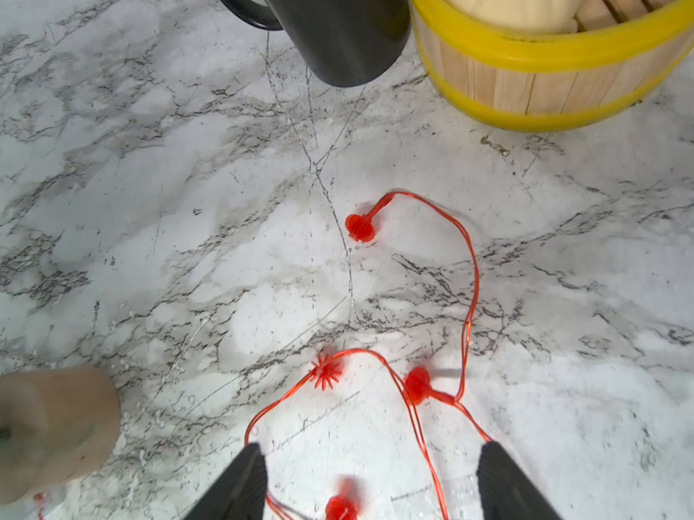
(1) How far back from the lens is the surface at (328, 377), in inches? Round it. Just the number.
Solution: 9
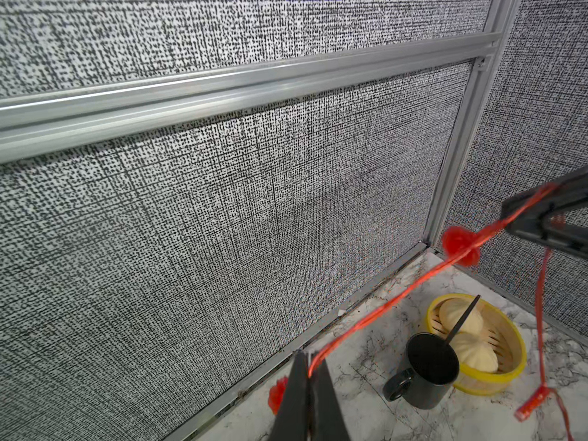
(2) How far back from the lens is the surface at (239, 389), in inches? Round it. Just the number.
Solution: 18
